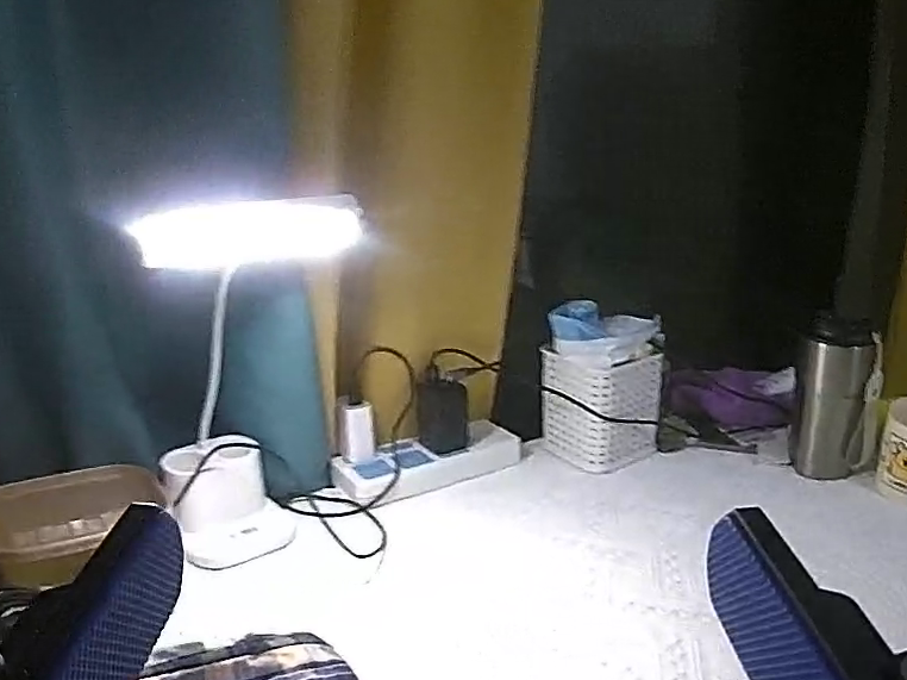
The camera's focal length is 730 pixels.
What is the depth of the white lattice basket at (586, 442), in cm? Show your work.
Actual size ~ 12.1 cm
Opposite edges: (543, 409), (659, 413)
Size in the image = sqrt((659 - 543)**2 + (413 - 409)**2) = 116 px
Depth = focal length * actual size / size in the image = 730 * 12.1 / 116 = 76.1 cm
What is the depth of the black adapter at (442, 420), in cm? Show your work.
Actual size ~ 8.3 cm
Opposite edges: (442, 372), (442, 455)
Size in the image = 455 - 372 = 83 px
Depth = focal length * actual size / size in the image = 730 * 8.3 / 83 = 73.0 cm
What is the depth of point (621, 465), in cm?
72.6
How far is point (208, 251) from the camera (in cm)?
48.9
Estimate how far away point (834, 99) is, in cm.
93.4
